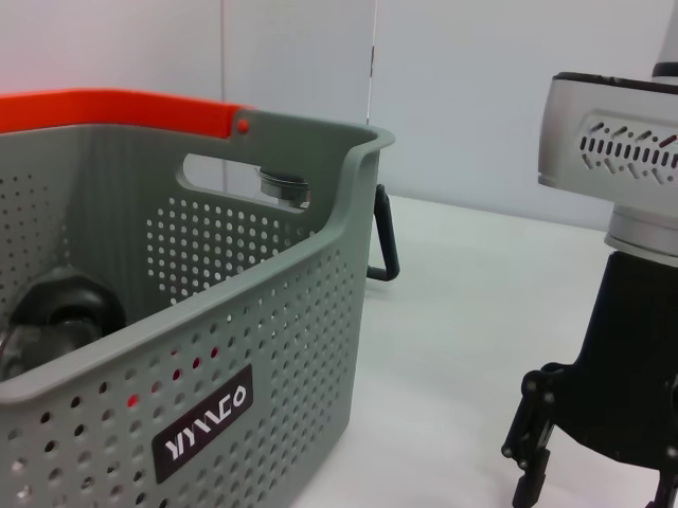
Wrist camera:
In this image, the depth of the storage bin at pixel (266,319) is roughly 27.5 cm.
Comparing the point at (607,460) with the point at (451,374), the nearer to the camera is the point at (607,460).
From the camera, the point at (585,49) is more distant than the point at (43,43) by 36.2 cm.
